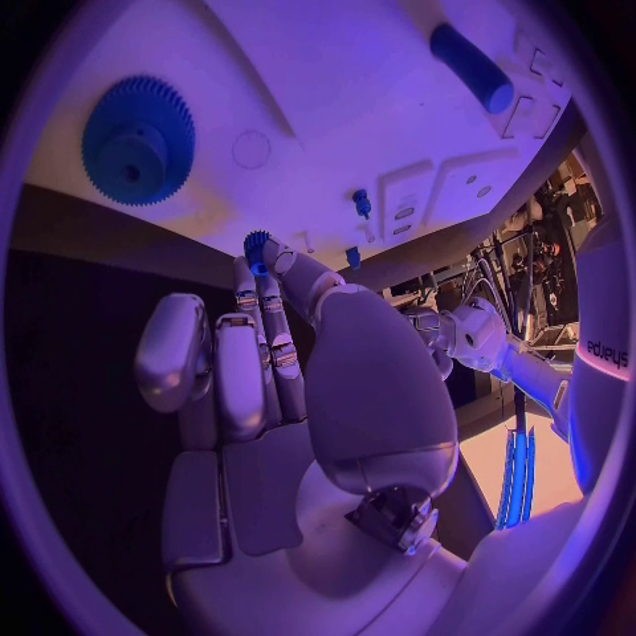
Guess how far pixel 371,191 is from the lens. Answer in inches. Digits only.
5.7

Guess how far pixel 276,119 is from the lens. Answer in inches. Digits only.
2.8

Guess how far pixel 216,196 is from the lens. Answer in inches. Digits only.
4.1

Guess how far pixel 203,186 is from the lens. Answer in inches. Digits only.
3.6

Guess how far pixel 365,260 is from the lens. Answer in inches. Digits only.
12.2

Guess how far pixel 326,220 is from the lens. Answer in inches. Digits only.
6.8

